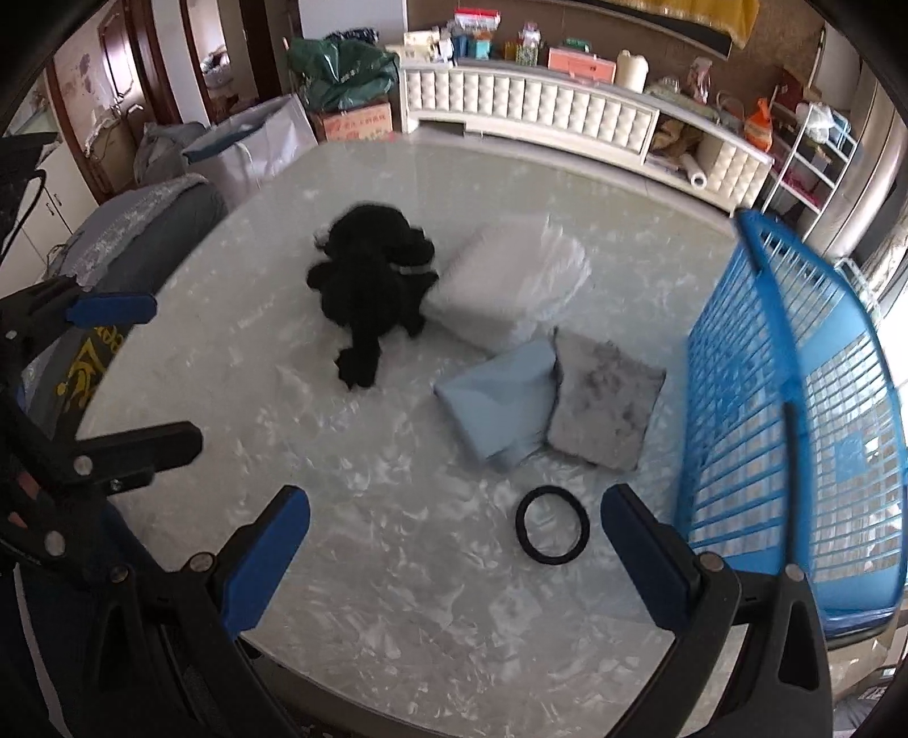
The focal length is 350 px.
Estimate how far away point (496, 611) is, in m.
0.161
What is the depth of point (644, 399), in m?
0.220
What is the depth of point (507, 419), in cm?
20.7
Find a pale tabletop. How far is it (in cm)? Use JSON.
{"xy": [396, 624], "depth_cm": 15.6}
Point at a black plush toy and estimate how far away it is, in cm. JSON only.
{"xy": [371, 290], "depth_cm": 21.8}
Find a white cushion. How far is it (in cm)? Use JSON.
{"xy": [511, 284], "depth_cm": 21.1}
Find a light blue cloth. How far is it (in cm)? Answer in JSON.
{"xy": [499, 403], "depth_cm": 20.9}
